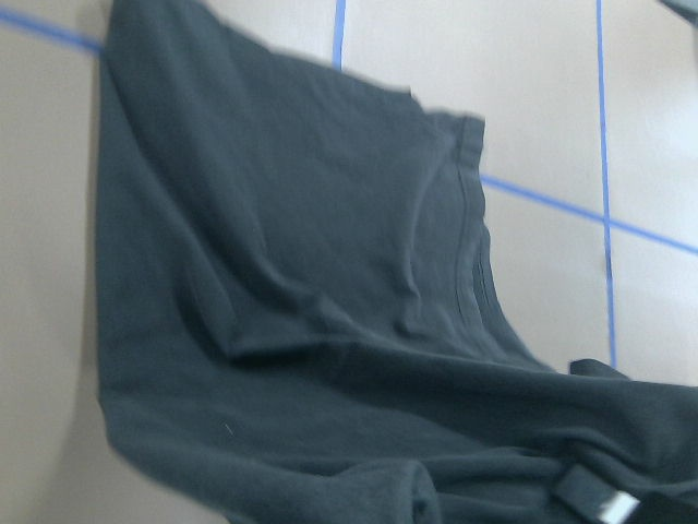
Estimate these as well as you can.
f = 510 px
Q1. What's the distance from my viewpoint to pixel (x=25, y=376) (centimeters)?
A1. ~32.3 cm

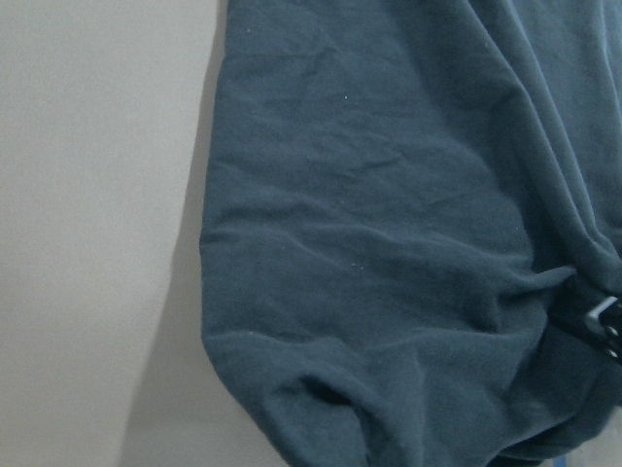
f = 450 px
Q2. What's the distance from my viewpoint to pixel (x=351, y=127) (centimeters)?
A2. ~23.9 cm

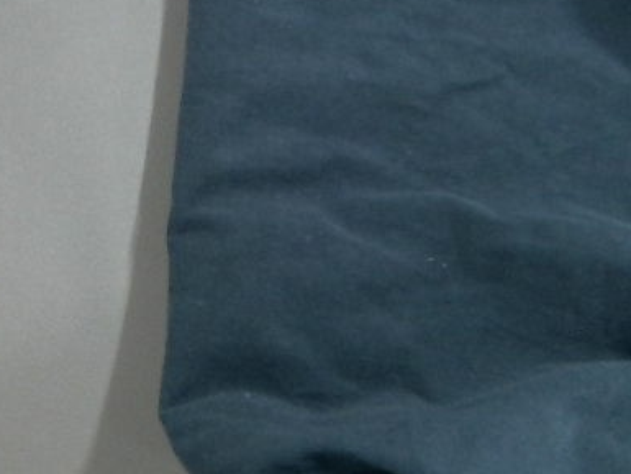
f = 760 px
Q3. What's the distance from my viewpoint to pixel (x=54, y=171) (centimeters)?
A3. ~18.9 cm

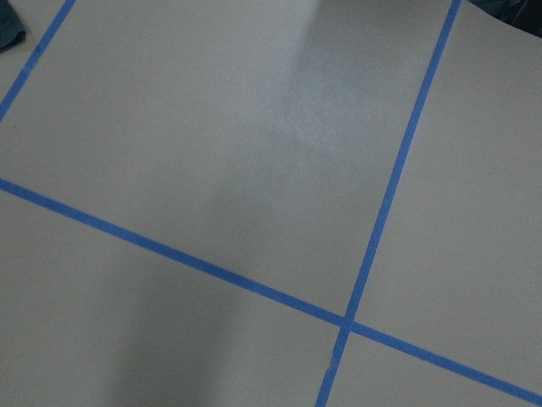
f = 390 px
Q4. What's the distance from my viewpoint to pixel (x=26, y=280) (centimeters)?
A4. ~36.2 cm

